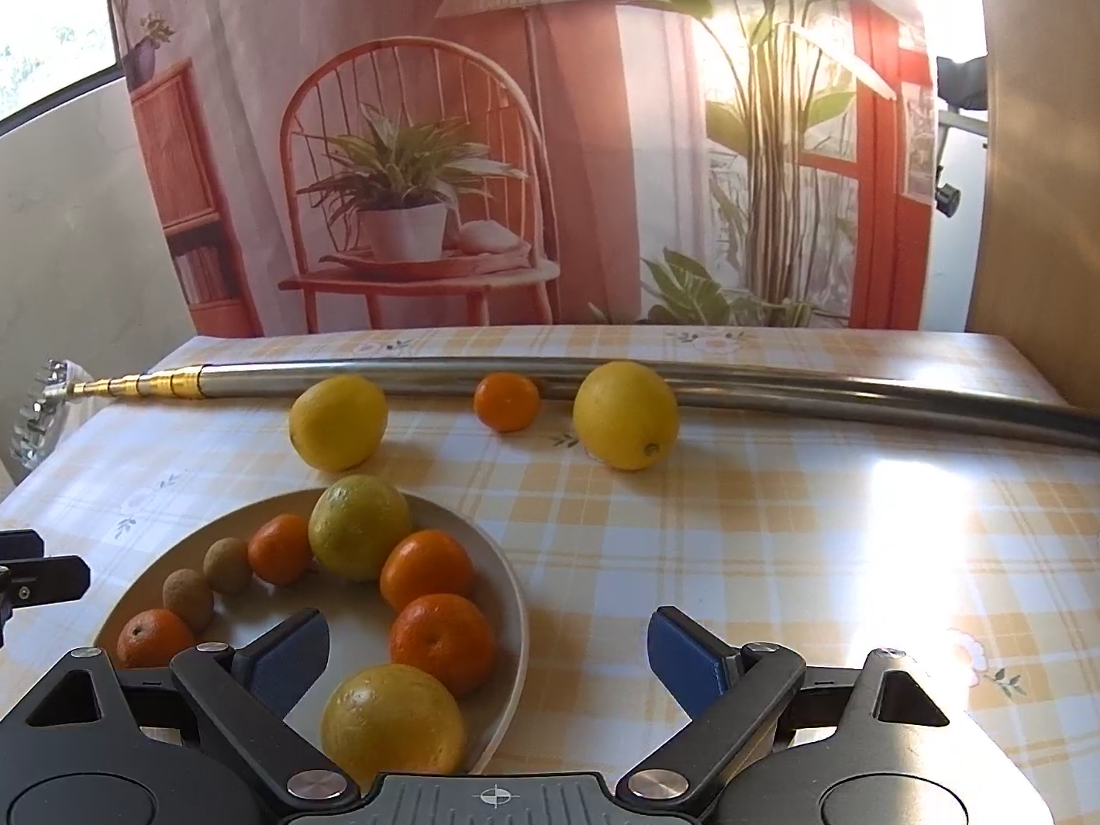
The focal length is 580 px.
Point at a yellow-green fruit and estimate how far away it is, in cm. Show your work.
Pixel: (336, 422)
Endpoints: (293, 446), (385, 400)
Size in pixels = sqrt((385 - 293)^2 + (446 - 400)^2) = 103 px
Real size ≈ 6.1 cm
Distance from the camera = focal length * real size / size in pixels = 580 * 6.1 / 103 = 34.3 cm
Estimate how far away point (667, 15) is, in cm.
47.8
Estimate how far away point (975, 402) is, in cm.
26.9
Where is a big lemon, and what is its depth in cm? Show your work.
Pixel: (625, 415)
Endpoints: (581, 384), (671, 446)
Size in pixels = sqrt((671 - 581)^2 + (446 - 384)^2) = 109 px
Real size ≈ 5.7 cm
Distance from the camera = focal length * real size / size in pixels = 580 * 5.7 / 109 = 30.3 cm
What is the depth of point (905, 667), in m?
0.072
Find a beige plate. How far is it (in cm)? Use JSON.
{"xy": [358, 617], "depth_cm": 24.5}
